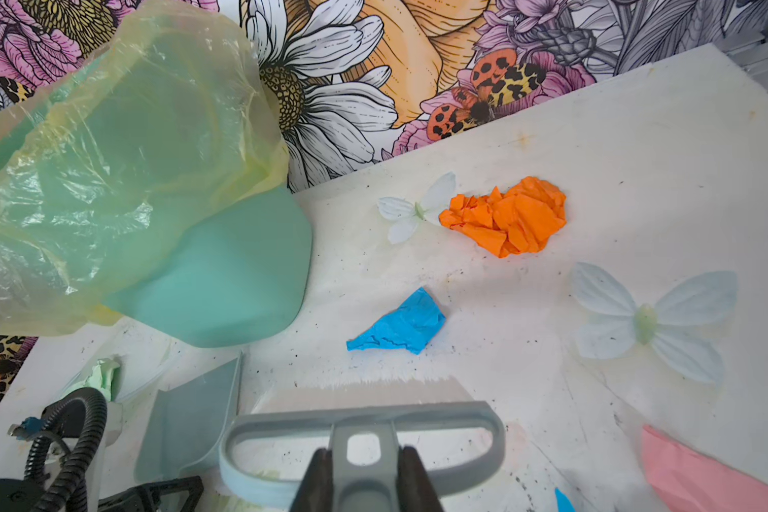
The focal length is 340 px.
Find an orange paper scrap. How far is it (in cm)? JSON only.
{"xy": [512, 222], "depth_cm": 33.9}
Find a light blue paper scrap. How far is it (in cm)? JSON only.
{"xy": [407, 327], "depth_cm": 33.2}
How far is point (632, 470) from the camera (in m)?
0.220
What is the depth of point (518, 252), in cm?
32.5
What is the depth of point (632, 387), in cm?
24.2
